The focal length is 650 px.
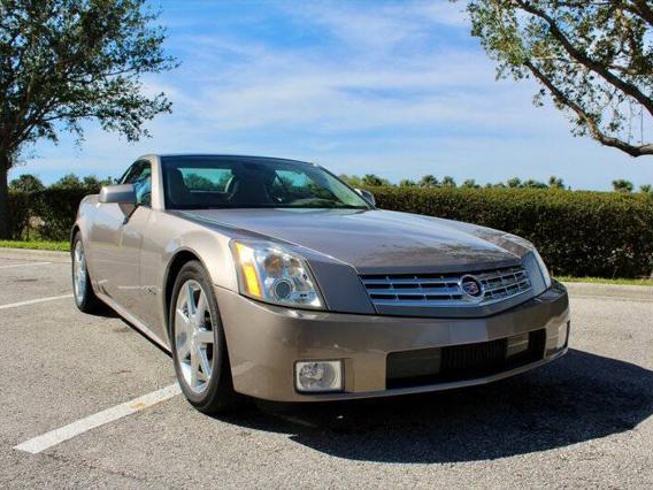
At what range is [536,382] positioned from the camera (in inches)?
154

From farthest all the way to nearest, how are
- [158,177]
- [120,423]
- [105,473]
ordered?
[158,177]
[120,423]
[105,473]

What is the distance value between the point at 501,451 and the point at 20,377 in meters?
2.95

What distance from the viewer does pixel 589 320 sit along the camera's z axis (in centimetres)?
606

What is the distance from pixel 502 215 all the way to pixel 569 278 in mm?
2214

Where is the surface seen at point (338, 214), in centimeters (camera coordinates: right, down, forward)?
(8, -19, 409)

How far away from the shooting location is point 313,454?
2873 mm

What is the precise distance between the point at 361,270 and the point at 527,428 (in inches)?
45.3

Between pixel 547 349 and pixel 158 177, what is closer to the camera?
pixel 547 349

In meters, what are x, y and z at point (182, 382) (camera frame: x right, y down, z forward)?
(-0.77, 0.73, 3.48)

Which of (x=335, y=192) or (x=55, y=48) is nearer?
(x=335, y=192)

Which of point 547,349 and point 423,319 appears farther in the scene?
point 547,349

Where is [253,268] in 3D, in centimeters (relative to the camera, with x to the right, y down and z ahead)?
(-33, 11, 298)

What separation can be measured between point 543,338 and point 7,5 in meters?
14.7

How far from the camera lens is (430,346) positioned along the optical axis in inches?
112

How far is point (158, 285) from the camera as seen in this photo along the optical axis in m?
3.81

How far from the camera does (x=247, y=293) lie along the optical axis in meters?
2.94

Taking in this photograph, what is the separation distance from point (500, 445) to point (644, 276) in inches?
328

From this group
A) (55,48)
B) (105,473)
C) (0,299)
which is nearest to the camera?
(105,473)

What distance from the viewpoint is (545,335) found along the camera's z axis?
10.9ft

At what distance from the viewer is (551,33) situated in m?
9.69

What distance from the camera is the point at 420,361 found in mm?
2870

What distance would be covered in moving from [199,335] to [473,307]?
1.36 m
